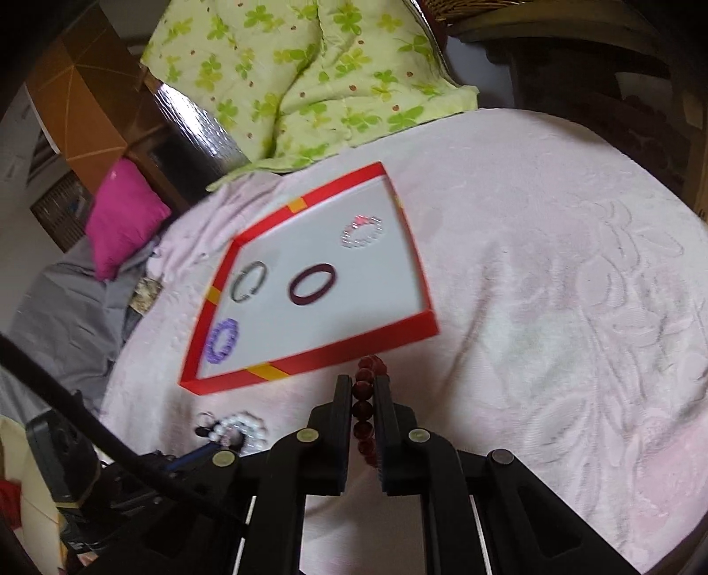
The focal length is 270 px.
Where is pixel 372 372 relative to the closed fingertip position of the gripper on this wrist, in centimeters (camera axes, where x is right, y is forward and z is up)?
(0.6, 0.1, 0.7)

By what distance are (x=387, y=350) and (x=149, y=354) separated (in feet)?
1.540

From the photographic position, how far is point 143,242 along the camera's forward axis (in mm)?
675

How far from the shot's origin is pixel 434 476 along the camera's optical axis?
6.0cm

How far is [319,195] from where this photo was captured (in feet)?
1.204

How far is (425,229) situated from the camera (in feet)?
0.852

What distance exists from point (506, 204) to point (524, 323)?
0.147m

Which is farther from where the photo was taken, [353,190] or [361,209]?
[353,190]

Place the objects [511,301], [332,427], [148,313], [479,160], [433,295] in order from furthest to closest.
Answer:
[148,313] → [479,160] → [433,295] → [511,301] → [332,427]

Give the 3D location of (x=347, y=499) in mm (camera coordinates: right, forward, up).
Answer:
(-7, 143, -119)

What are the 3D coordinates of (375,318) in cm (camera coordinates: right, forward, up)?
(1.3, 21.6, -0.5)

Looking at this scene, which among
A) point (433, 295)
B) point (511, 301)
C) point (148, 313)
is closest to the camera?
point (511, 301)

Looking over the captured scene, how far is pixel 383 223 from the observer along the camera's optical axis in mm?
284

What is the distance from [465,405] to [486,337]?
0.045 metres

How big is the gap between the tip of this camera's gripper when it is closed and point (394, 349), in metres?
0.070

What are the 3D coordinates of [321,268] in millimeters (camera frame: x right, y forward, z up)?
(-38, 279, 45)

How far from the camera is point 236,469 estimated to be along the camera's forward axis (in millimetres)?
63

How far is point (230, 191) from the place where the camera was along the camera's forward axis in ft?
1.816

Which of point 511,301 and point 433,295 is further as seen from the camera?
point 433,295

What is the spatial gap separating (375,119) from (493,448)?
2.448ft

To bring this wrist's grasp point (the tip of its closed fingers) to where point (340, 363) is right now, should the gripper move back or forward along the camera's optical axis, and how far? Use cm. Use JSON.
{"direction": "forward", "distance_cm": 7.7}

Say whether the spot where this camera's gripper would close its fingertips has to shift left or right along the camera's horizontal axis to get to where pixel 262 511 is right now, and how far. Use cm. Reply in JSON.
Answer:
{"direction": "left", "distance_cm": 2.3}

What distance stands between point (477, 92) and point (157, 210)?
0.988m

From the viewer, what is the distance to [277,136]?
742 mm

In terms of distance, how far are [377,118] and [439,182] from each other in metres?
0.448

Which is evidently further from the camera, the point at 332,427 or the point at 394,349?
the point at 394,349

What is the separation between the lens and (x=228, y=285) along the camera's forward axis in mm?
363
